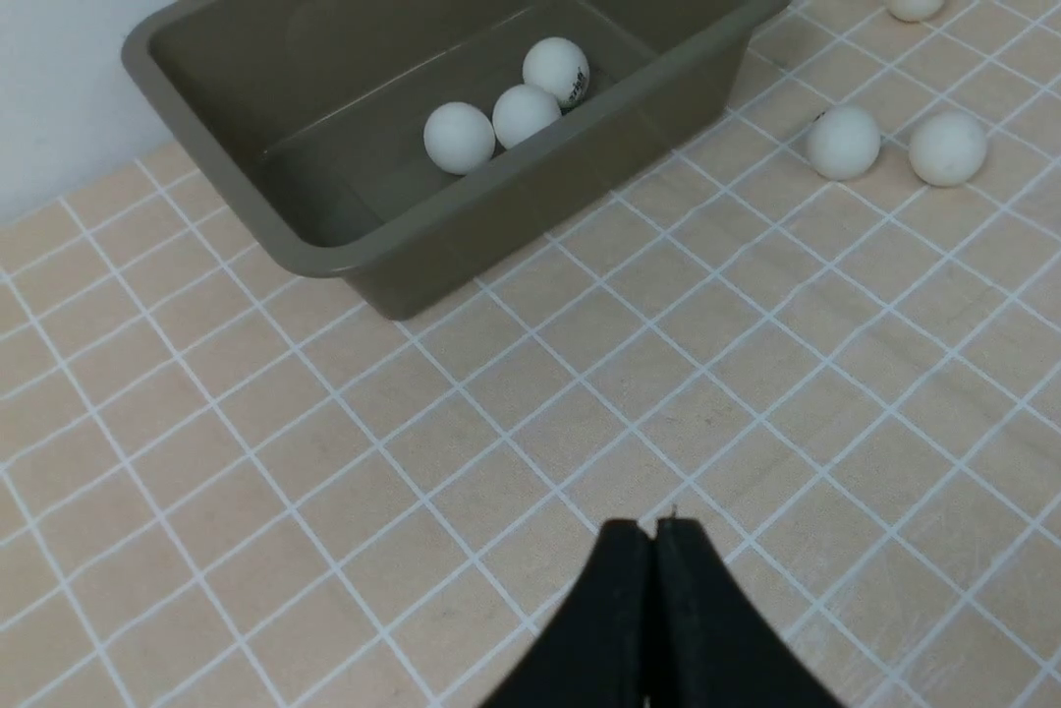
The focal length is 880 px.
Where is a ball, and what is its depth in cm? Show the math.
Position in the image: (456, 129)
Edges: (428, 154), (488, 120)
Apparent span = sqrt((488 - 428)^2 + (154 - 120)^2) = 69 px
Real span ≈ 3.9 cm
Distance from the camera = focal length * real span / apparent span = 880 * 3.9 / 69 = 49.7 cm
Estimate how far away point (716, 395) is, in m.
0.434
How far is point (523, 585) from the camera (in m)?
0.387
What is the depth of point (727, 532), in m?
0.395
